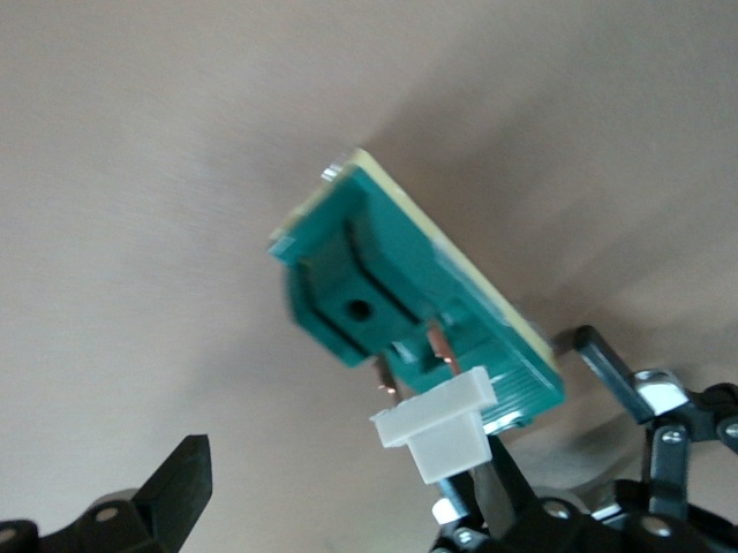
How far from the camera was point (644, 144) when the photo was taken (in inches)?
5.74

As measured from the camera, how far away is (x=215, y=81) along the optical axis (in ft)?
0.48

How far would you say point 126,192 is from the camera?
171 mm

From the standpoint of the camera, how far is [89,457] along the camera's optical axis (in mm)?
259

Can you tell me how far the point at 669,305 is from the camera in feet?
0.58

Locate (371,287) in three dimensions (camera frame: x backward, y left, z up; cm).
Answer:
(-12.9, 0.0, -0.3)

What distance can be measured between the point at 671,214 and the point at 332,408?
0.544ft

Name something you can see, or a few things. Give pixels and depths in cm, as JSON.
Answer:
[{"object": "load switch", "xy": [421, 294], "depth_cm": 13.2}]

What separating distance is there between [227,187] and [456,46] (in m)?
0.09

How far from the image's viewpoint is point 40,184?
172 mm

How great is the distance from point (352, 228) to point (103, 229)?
0.369ft

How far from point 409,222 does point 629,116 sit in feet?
0.26

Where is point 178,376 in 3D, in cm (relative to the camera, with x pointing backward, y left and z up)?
(-21.9, 9.5, -4.8)

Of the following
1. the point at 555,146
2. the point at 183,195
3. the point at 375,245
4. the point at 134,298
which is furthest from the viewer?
the point at 134,298

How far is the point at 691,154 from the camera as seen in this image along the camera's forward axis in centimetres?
14.6

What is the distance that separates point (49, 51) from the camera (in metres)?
0.15

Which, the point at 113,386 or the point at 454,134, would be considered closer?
the point at 454,134

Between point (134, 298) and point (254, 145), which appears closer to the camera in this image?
point (254, 145)
